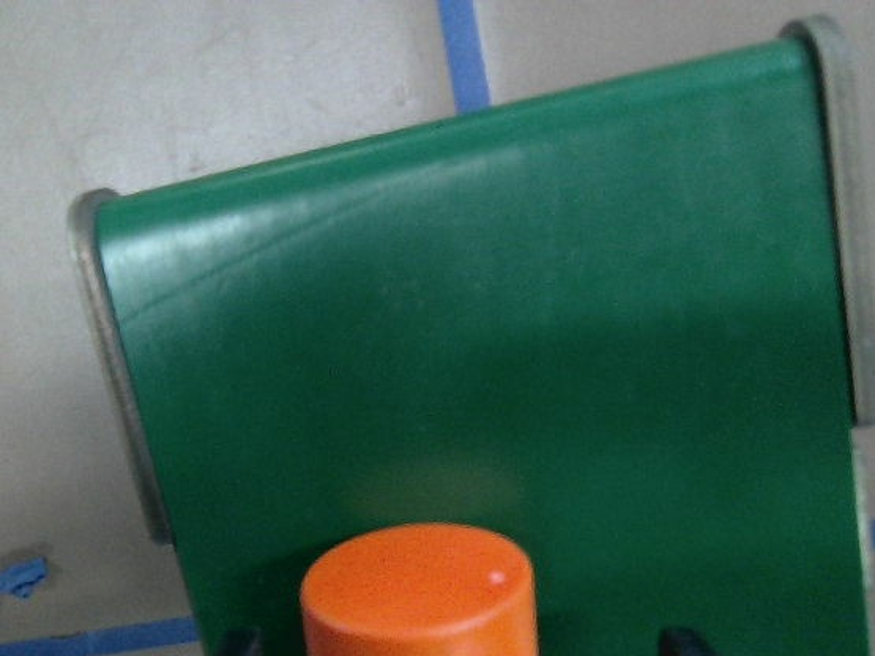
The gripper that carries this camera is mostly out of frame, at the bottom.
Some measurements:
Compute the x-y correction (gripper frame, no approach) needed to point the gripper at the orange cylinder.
left by 1.0 cm; up by 1.8 cm
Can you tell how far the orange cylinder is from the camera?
about 13.4 cm
